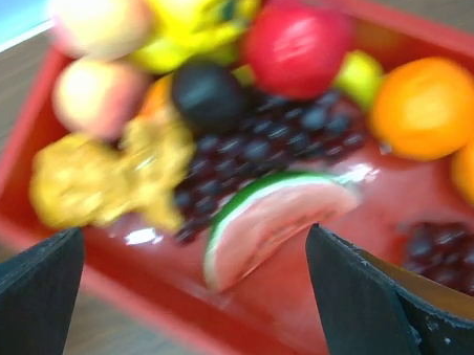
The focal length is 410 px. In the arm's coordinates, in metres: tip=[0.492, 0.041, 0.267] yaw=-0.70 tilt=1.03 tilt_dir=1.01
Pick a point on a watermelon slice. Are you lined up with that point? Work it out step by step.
Watermelon slice: pixel (273, 221)
Spot straight below the gripper: (251, 239)
Error right in the picture ≈ 0.018 m
Error up in the picture ≈ 0.015 m
Picture right, in the arm's axes = (cos(yaw), sin(yaw)) = (cos(-0.70), sin(-0.70)) = (0.765, -0.644)
Picture up, in the arm's axes = (-sin(yaw), cos(yaw)) = (0.644, 0.765)
Move = error right · picture right + error up · picture up = 0.018 · (0.765, -0.644) + 0.015 · (0.644, 0.765) = (0.023, 0.000) m
Target = tip + move = (0.492, 0.041) + (0.023, 0.000) = (0.515, 0.041) m
Distance to move = √(0.023² + 0.000²) = 0.023 m
Lined up (within 0.02 m)? 0.023 ≥ 0.02, so no
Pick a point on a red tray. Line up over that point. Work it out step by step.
Red tray: pixel (199, 320)
Spot straight below the gripper: (251, 239)
Error right in the picture ≈ -0.042 m
Error up in the picture ≈ -0.067 m
Picture right, in the arm's axes = (cos(yaw), sin(yaw)) = (cos(-0.70), sin(-0.70)) = (0.765, -0.644)
Picture up, in the arm's axes = (-sin(yaw), cos(yaw)) = (0.644, 0.765)
Move = error right · picture right + error up · picture up = -0.042 · (0.765, -0.644) + (-0.067) · (0.644, 0.765) = (-0.075, -0.024) m
Target = tip + move = (0.492, 0.041) + (-0.075, -0.024) = (0.417, 0.017) m
Distance to move = √((-0.075)² + (-0.024)²) = 0.079 m
Lined up before moving (within 0.02 m)? 0.079 ≥ 0.02, so no
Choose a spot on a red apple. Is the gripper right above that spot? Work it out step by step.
Red apple: pixel (299, 43)
Spot straight below the gripper: (251, 239)
Error right in the picture ≈ 0.042 m
Error up in the picture ≈ 0.131 m
Picture right, in the arm's axes = (cos(yaw), sin(yaw)) = (cos(-0.70), sin(-0.70)) = (0.765, -0.644)
Picture up, in the arm's axes = (-sin(yaw), cos(yaw)) = (0.644, 0.765)
Move = error right · picture right + error up · picture up = 0.042 · (0.765, -0.644) + 0.131 · (0.644, 0.765) = (0.116, 0.073) m
Target = tip + move = (0.492, 0.041) + (0.116, 0.073) = (0.608, 0.114) m
Distance to move = √(0.116² + 0.073²) = 0.137 m
Lined up (within 0.02 m)? 0.137 ≥ 0.02, so no
